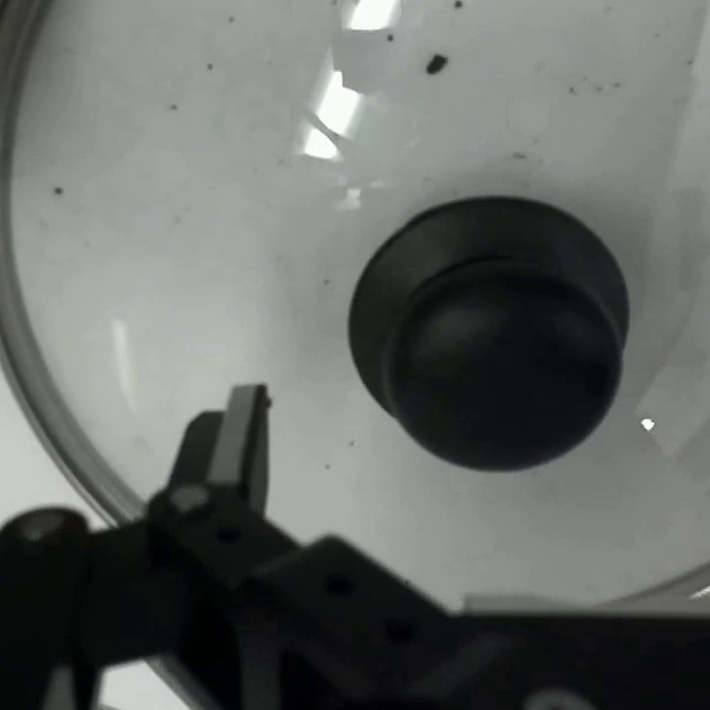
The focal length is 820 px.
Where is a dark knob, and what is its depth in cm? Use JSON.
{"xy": [491, 294], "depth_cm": 17.6}
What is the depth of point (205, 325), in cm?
22.4
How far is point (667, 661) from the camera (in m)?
0.09
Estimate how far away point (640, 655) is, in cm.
9.0
